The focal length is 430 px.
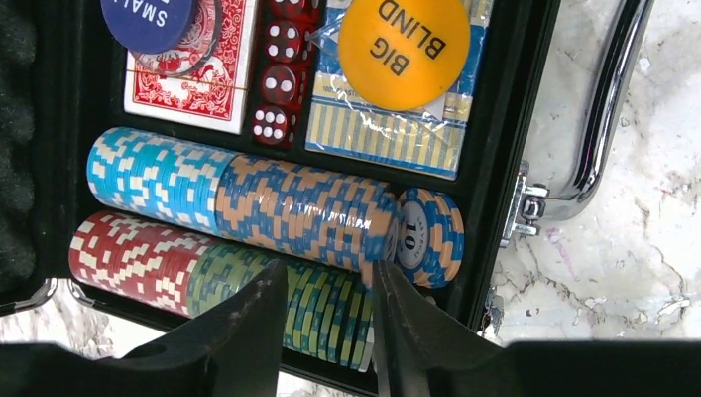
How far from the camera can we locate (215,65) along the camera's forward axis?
195mm

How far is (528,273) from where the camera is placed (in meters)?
0.194

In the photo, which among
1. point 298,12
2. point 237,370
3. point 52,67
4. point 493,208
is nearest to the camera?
point 237,370

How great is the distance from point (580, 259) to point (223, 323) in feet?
0.532

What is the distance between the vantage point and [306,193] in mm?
172

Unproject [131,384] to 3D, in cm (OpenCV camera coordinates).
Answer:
(-2.2, 1.9, 4.3)

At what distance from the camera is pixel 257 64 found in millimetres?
194

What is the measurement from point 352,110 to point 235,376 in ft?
0.415

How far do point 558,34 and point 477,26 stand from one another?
0.044 meters

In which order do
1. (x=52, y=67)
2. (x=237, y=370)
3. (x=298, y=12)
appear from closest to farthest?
(x=237, y=370) < (x=298, y=12) < (x=52, y=67)

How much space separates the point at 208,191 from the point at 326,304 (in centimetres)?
6.8

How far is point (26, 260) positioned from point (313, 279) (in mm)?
151

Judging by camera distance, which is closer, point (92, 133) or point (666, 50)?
point (666, 50)

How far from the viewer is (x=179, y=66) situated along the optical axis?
0.649 feet

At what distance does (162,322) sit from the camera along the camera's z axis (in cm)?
21.3

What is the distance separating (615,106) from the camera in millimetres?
169

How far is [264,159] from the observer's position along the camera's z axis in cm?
18.9

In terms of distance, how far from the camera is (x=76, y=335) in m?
0.276

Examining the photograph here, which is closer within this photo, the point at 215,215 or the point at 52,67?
the point at 215,215

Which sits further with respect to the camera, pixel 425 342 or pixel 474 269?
pixel 474 269

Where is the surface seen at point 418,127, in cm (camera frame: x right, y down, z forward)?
(2.7, -2.8, 17.1)

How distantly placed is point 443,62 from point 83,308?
26.3 centimetres

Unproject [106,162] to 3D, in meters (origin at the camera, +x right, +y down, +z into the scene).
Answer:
(-0.109, -0.016, 0.192)
